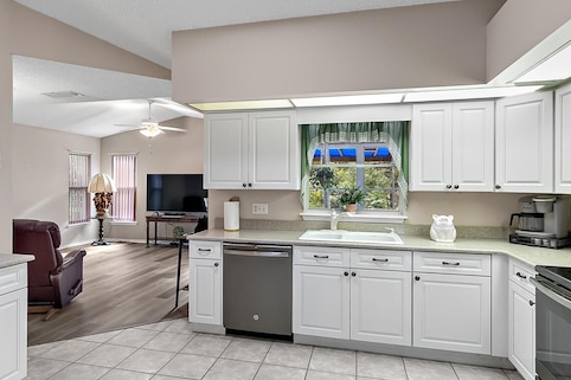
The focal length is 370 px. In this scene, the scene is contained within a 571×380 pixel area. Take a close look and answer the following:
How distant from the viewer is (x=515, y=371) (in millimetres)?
2829

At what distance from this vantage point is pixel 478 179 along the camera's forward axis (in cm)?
308

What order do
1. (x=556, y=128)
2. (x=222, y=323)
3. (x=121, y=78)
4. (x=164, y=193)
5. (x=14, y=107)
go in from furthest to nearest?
(x=164, y=193)
(x=14, y=107)
(x=121, y=78)
(x=222, y=323)
(x=556, y=128)

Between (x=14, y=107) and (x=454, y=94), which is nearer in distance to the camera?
(x=454, y=94)

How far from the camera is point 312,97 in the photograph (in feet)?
10.3

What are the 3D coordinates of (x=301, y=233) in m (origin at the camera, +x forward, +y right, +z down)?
(3.54, 0.14, 0.42)

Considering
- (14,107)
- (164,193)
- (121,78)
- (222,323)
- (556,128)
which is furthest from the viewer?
(164,193)

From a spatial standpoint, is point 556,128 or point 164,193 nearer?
point 556,128

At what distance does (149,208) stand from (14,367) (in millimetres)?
6157

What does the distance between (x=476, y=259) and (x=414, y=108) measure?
1313 mm

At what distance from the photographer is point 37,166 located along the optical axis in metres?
6.89

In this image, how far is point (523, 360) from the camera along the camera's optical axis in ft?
8.26

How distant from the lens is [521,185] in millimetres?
2918

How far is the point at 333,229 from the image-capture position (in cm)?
352

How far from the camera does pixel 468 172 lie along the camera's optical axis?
10.2ft

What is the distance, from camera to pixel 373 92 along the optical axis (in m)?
2.94

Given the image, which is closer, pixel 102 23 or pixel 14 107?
pixel 102 23

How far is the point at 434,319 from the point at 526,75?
6.04 ft

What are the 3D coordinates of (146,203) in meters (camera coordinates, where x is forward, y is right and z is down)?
(8.40, -3.29, 0.30)

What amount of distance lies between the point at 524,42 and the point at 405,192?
5.31 ft

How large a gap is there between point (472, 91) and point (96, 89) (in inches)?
162

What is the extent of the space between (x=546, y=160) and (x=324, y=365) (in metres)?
2.23

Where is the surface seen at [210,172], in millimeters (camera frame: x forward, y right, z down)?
(3592, -757, -178)
